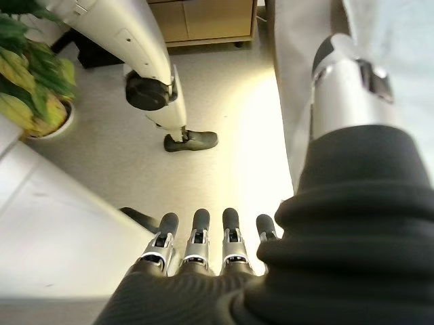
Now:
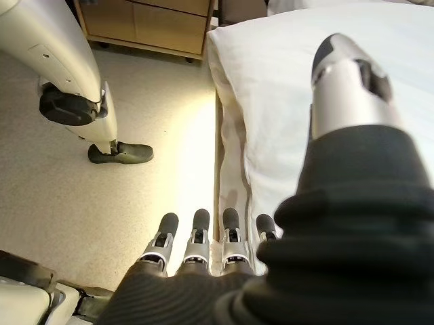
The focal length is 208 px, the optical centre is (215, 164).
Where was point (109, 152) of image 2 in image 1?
[181, 140]
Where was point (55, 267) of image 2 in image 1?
hidden
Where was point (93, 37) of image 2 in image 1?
hidden
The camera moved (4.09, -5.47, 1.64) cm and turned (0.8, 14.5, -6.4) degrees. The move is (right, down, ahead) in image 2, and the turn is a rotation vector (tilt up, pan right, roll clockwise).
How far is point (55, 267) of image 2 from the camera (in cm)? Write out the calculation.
Match in image 1: hidden, so can't triangulate
Estimated depth ~ 51.4 cm
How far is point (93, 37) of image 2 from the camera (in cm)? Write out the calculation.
Match in image 1: hidden, so can't triangulate
Estimated depth ~ 84.8 cm
